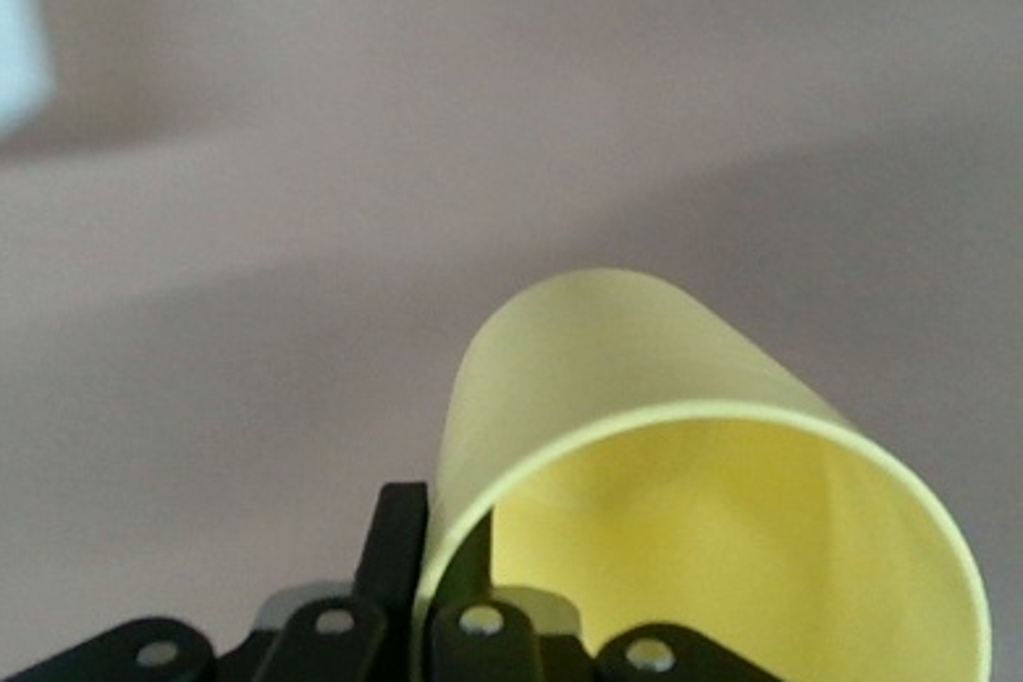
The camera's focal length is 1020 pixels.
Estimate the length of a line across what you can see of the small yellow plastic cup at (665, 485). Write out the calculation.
Actual size ≈ 7.8 cm
Opposite edges: (446, 422), (978, 577)
Size in the image = √((978 − 446)² + (577 − 422)²) = 554 px
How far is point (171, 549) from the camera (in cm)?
33.3
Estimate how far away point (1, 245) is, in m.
0.307
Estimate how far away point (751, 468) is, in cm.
20.6
